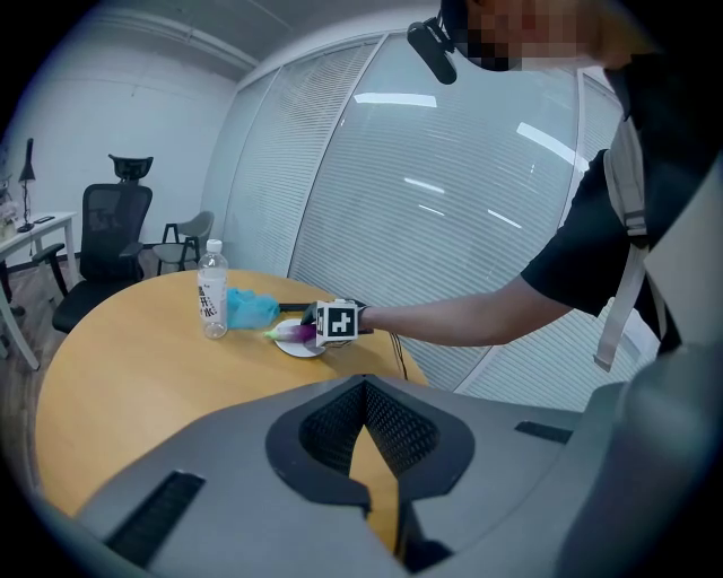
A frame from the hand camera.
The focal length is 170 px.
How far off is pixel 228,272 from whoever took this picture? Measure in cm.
60.8 centimeters.
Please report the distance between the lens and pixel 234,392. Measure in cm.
24.8 centimeters.
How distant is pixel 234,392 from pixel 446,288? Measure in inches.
27.6 inches.
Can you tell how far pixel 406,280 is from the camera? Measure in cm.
68.0 centimeters.
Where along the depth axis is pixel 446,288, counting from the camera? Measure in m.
0.613 meters.
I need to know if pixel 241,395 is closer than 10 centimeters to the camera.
No.
